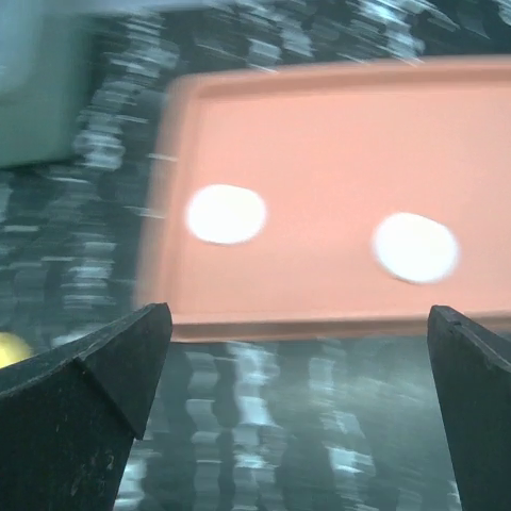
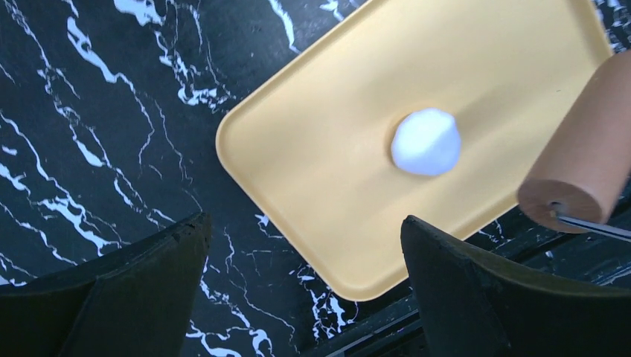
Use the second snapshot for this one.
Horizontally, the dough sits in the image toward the right.
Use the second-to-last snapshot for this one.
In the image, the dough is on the right.
